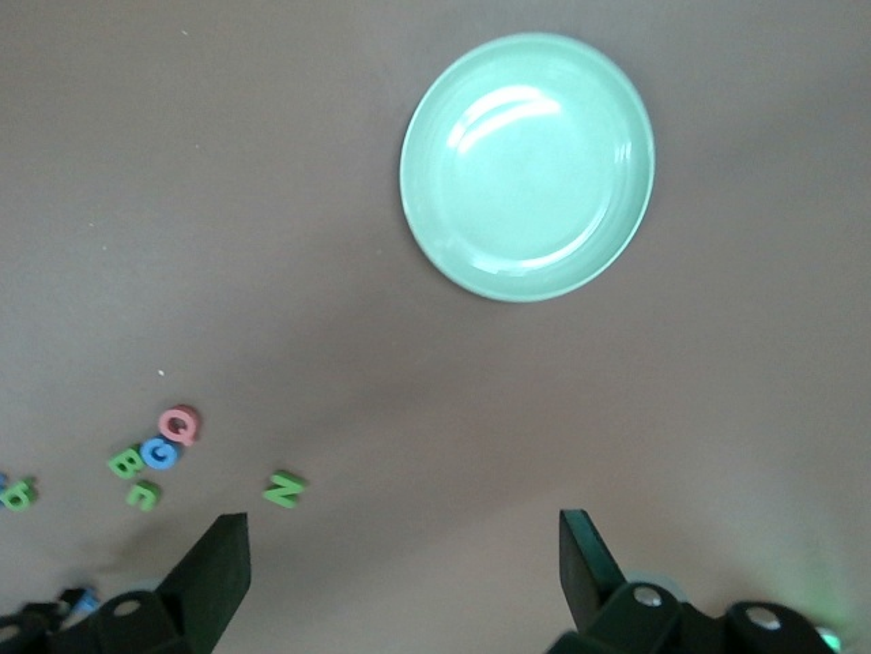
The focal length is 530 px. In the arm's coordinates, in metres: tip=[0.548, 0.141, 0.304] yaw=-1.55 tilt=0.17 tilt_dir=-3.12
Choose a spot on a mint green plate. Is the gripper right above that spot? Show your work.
Mint green plate: pixel (527, 162)
Going straight down, the gripper lands at: (421, 296)
Gap right in the image ≈ 0.087 m
Gap up in the image ≈ 0.109 m
Image right, in the arm's axes = (cos(yaw), sin(yaw)) = (cos(-1.55), sin(-1.55)) = (0.021, -1.000)
Image up, in the arm's axes = (-sin(yaw), cos(yaw)) = (1.000, 0.021)
Move = gap right · image right + gap up · image up = 0.087 · (0.021, -1.000) + 0.109 · (1.000, 0.021) = (0.111, -0.085) m
Target = tip + move = (0.548, 0.141) + (0.111, -0.085) = (0.659, 0.056) m
Length of the move = √(0.111² + (-0.085)²) = 0.140 m
Lined up (within 0.02 m)? 0.140 ≥ 0.02, so no
